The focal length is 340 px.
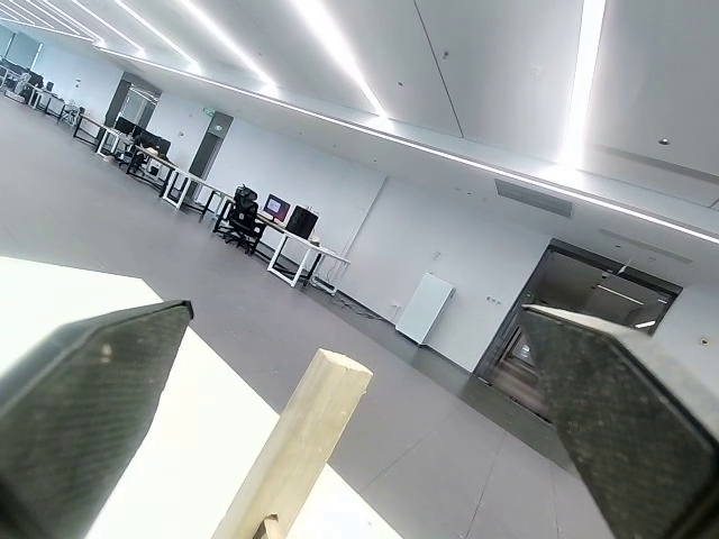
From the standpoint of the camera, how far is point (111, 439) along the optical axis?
0.205 ft

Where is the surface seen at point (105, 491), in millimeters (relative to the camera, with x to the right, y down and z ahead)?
(-47, 37, 63)

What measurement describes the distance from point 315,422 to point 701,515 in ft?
0.524

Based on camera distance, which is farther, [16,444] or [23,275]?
[23,275]

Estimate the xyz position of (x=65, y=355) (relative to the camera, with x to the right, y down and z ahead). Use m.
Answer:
(-0.044, 0.010, 0.051)

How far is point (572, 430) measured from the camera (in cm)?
7.3

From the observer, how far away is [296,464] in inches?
7.15

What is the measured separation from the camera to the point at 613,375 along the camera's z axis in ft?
0.200

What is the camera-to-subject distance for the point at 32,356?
5.1 cm

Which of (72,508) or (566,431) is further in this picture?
(566,431)

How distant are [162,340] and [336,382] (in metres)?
0.119

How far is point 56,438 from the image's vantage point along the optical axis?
0.050 m

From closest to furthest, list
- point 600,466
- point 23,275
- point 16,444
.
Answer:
point 16,444, point 600,466, point 23,275

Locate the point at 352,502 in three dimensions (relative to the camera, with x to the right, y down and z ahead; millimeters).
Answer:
(-8, 277, 444)

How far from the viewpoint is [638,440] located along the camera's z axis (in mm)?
55

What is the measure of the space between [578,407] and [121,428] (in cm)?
9.1

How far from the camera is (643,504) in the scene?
2.12 inches

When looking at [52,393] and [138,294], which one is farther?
[138,294]

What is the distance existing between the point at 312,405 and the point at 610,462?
0.142 meters

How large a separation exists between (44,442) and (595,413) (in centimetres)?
9.2

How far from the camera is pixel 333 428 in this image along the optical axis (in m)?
0.190

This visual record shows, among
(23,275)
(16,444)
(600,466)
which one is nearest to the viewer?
(16,444)
